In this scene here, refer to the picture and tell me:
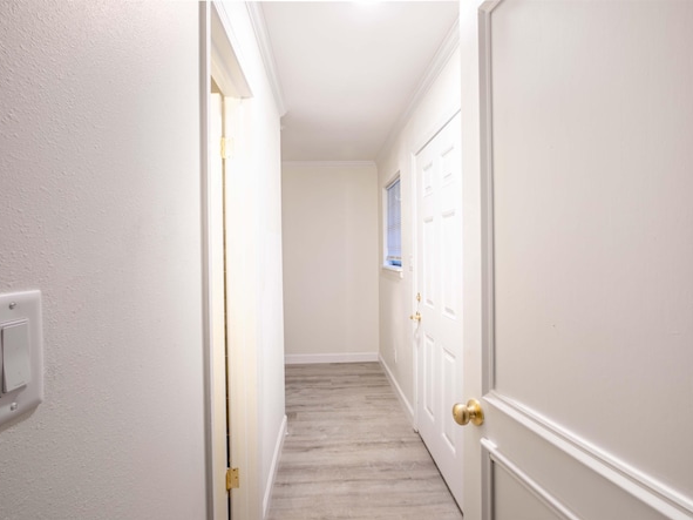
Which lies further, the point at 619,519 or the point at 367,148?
the point at 367,148

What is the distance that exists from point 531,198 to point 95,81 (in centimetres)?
79

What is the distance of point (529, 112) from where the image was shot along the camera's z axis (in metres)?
0.77

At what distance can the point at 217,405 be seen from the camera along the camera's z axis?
166cm

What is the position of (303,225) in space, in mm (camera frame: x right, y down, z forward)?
(-531, -414, 4440)

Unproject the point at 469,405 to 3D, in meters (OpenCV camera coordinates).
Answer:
(0.31, 0.37, 0.94)

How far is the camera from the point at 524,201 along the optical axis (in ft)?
2.58

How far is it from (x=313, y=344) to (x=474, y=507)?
3.60 meters

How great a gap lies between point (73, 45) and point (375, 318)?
428 centimetres

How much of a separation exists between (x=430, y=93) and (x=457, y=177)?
75 cm

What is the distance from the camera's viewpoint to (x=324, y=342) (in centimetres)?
448

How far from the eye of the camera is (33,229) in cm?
40

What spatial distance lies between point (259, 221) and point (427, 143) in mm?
1234

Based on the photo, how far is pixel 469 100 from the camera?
0.97m

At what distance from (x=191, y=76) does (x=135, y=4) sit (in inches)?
10.1

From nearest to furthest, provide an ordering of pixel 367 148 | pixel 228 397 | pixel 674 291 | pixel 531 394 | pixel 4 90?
1. pixel 4 90
2. pixel 674 291
3. pixel 531 394
4. pixel 228 397
5. pixel 367 148

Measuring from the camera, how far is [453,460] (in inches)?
77.7

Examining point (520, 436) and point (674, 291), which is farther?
point (520, 436)

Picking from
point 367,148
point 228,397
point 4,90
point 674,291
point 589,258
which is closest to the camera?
point 4,90

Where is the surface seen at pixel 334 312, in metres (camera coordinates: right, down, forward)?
(-0.15, 0.65, 4.50)

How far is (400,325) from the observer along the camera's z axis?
11.0 ft

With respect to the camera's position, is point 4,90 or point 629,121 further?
point 629,121

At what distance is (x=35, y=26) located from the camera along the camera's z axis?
1.31 feet
